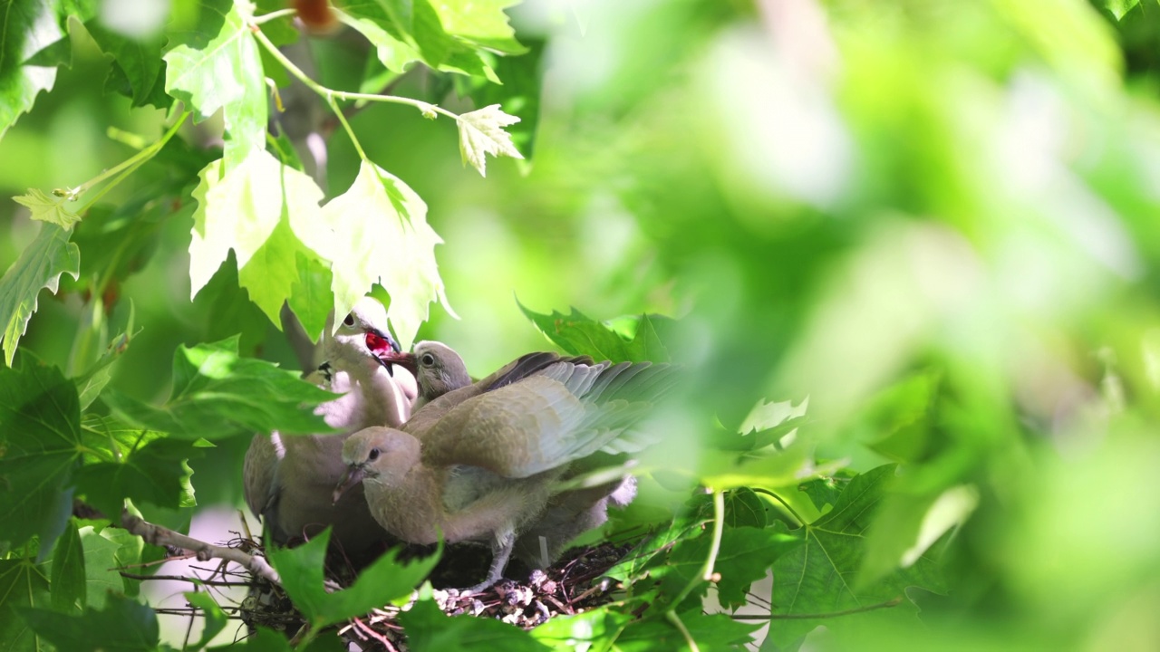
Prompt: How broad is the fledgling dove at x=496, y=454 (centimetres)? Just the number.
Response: 8.7

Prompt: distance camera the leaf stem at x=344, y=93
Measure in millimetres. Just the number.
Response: 751

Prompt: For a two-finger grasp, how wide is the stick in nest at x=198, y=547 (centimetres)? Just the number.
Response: 0.9

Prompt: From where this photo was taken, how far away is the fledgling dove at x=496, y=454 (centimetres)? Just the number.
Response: 71.8

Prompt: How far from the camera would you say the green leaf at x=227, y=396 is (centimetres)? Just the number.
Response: 61.7

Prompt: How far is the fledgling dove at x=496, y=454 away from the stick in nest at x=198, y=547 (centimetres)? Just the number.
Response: 16.6

